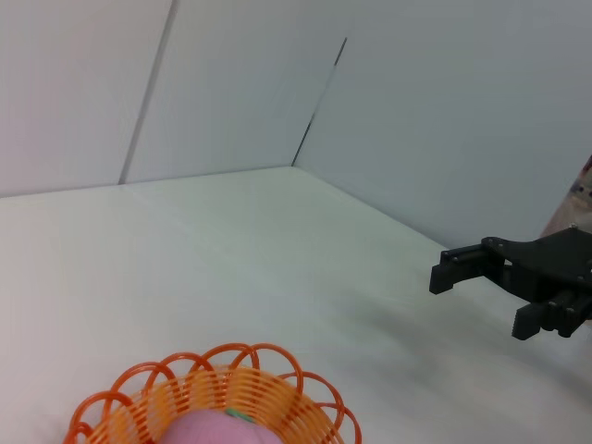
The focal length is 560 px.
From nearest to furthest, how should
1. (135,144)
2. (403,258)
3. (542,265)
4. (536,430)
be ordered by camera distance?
(542,265), (536,430), (135,144), (403,258)

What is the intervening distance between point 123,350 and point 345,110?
0.583 m

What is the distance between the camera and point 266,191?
0.736 metres

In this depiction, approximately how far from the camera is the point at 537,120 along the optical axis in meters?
0.738

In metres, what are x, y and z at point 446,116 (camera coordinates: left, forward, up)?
(-0.217, 0.786, 0.151)

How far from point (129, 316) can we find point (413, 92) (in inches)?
22.05

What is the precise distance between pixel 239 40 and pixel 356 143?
294 mm

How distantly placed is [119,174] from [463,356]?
1.231ft

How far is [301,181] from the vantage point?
0.836 meters

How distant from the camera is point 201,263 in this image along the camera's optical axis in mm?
491

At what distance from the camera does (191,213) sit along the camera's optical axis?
1.900 ft

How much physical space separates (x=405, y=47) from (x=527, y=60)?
0.161 metres

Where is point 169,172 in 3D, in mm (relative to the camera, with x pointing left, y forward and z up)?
(134, 631, 58)

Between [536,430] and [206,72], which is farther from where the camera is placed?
[206,72]

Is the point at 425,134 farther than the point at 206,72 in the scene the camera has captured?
Yes

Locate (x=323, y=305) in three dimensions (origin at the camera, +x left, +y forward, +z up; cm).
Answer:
(-3.0, 50.9, -7.4)

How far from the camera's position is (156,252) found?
0.480 metres

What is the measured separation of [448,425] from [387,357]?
0.241 feet

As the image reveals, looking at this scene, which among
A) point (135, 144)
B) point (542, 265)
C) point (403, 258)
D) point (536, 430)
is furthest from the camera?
point (403, 258)

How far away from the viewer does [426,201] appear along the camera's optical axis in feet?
2.690

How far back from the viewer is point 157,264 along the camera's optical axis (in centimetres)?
46.1

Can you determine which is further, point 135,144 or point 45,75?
point 135,144

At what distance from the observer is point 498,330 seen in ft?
2.024
